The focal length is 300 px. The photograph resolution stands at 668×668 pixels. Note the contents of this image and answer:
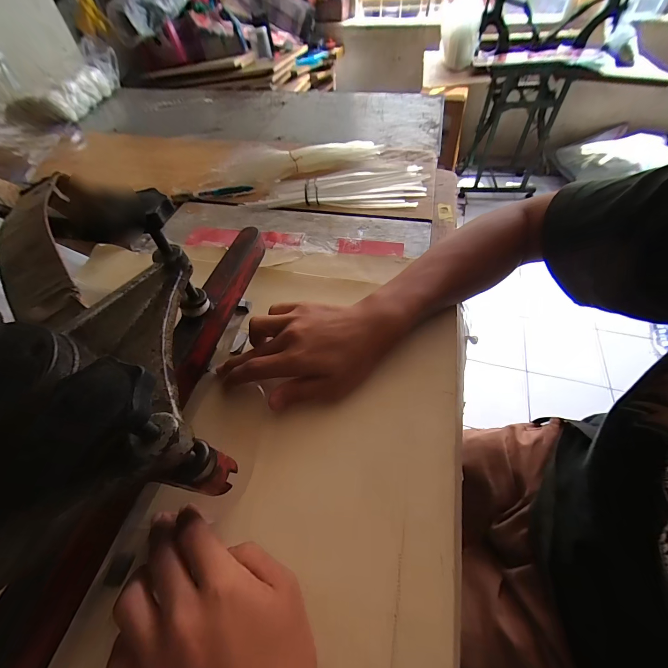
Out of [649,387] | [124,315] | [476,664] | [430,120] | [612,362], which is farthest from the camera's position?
[612,362]

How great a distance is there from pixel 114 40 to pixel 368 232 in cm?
209.7

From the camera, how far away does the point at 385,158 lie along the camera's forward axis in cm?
55.8

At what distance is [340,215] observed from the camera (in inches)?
18.40

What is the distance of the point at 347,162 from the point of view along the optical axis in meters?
0.548

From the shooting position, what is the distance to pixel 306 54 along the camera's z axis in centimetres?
207.6

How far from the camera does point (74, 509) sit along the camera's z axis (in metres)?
0.136

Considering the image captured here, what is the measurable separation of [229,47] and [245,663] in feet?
8.279

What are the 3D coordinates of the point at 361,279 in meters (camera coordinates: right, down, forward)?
(0.034, -0.066, 0.373)

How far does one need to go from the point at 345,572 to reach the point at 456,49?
286.2 centimetres

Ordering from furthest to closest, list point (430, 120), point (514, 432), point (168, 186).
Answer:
point (430, 120), point (168, 186), point (514, 432)

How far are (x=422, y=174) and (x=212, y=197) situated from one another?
36.0cm

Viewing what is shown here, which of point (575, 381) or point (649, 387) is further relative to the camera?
point (575, 381)

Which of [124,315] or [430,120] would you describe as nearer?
[124,315]

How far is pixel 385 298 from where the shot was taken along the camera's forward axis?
28.8 centimetres

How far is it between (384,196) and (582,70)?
2.377 m

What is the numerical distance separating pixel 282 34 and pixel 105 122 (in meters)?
1.814

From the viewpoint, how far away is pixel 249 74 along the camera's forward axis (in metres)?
1.659

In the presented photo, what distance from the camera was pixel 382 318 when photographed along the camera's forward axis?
0.276 m

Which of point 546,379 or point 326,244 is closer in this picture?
point 326,244

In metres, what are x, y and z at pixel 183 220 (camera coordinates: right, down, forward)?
(-0.239, -0.179, 0.483)

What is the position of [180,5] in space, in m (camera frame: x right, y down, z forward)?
(-0.800, -1.706, 1.584)

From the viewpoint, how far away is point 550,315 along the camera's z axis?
136.4cm
